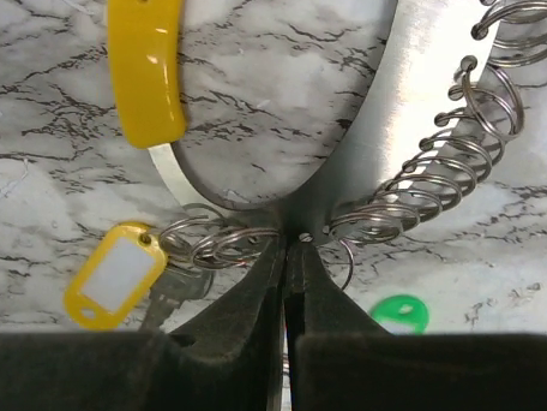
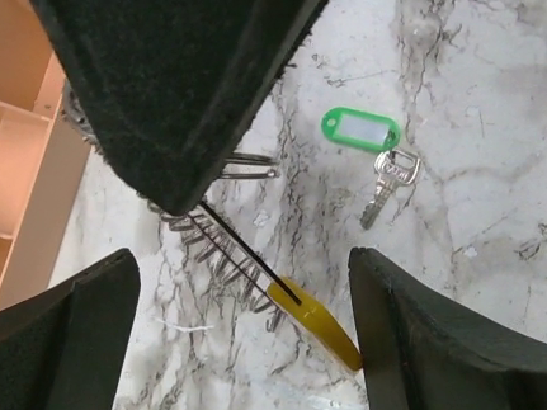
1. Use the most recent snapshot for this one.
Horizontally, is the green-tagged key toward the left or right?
right
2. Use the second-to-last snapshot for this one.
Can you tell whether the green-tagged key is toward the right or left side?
right
